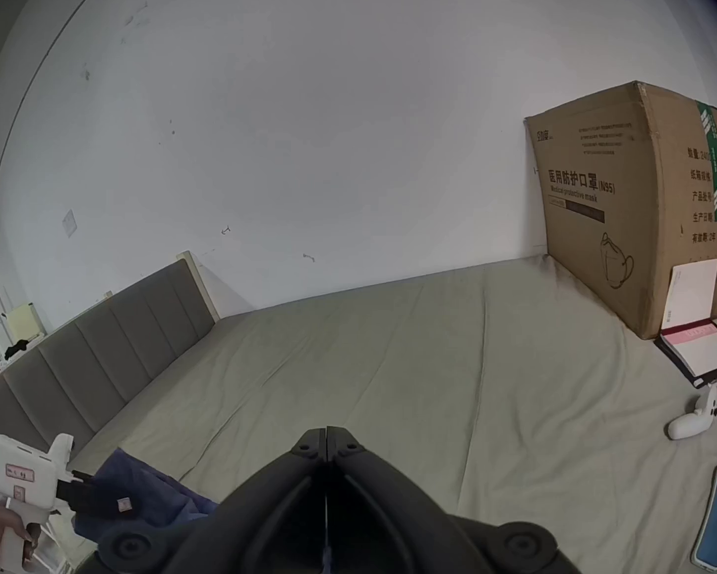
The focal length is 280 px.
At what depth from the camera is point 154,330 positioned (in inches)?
35.48

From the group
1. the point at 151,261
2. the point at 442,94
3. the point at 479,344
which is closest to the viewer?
the point at 479,344

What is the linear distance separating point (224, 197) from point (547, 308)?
1214 millimetres

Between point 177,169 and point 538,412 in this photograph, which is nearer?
point 538,412

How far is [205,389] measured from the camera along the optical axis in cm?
67.7

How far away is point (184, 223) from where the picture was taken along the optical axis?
1.147 m

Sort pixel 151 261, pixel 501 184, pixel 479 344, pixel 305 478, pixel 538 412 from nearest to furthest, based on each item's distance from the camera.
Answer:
pixel 305 478
pixel 538 412
pixel 479 344
pixel 501 184
pixel 151 261

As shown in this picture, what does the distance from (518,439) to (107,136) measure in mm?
2072

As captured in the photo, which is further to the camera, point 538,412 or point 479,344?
point 479,344

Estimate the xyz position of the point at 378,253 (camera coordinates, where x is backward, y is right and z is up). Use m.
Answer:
(-1.063, 0.077, 0.128)

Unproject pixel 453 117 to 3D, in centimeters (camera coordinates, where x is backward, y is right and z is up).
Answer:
(-83.7, 33.9, 58.5)

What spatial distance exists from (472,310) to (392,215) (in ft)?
1.529

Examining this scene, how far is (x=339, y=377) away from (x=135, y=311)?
0.845 m

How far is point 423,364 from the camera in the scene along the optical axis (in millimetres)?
557

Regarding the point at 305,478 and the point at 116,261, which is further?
the point at 116,261

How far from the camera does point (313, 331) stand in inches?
33.38

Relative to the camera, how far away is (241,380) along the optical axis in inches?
26.46

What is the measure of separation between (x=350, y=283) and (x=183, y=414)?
0.770 meters

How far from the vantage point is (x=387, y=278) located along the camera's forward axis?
1.094 meters

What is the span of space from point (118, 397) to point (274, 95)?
124.5 centimetres

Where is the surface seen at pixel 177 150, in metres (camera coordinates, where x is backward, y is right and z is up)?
(-1.011, -0.792, 0.652)

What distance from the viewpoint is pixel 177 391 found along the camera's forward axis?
0.702 m

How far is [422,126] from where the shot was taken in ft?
2.850
